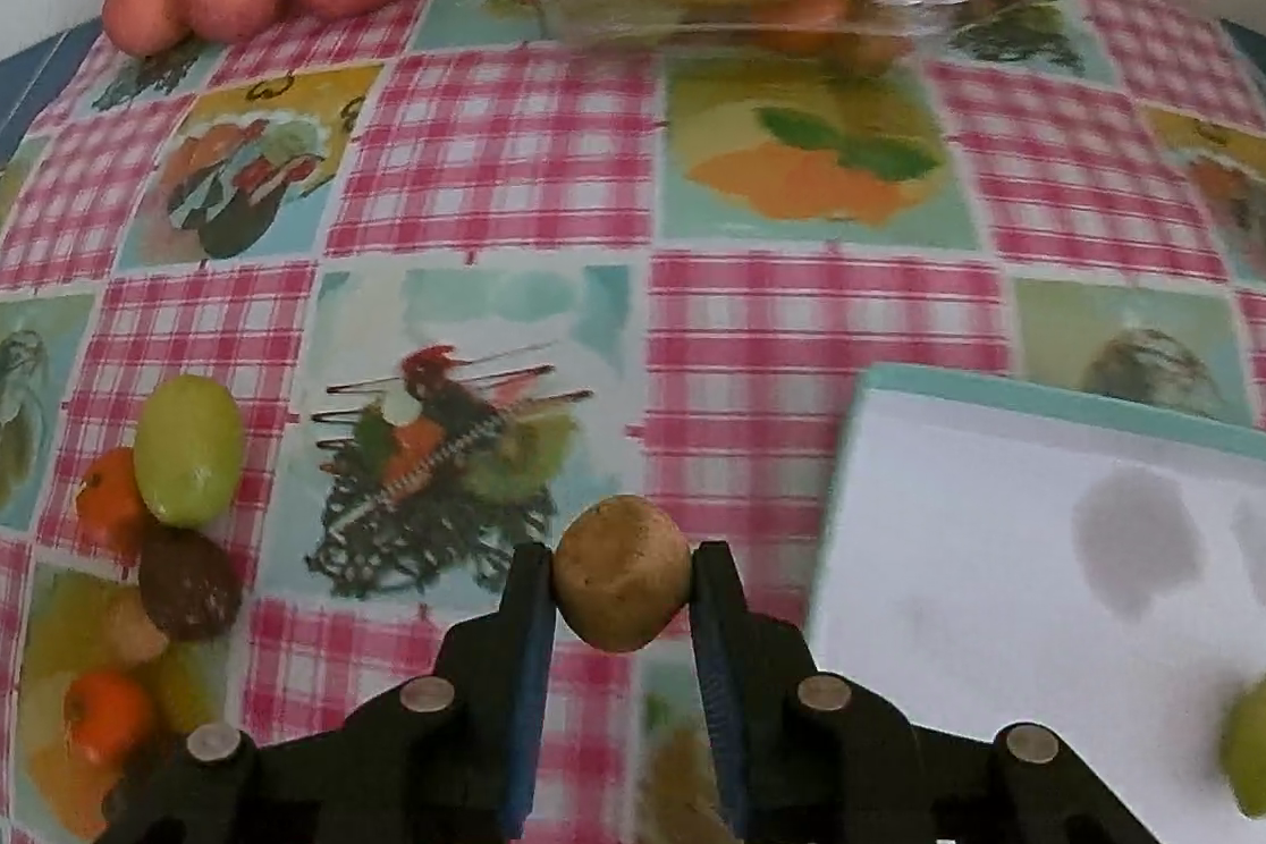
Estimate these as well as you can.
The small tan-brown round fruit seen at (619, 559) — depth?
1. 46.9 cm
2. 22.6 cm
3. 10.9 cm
3
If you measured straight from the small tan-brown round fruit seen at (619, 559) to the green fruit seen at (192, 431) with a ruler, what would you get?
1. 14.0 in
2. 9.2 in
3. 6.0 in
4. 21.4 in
3
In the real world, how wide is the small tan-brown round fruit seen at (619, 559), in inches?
1.0 in
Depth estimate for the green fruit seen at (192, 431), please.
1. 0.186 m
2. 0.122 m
1
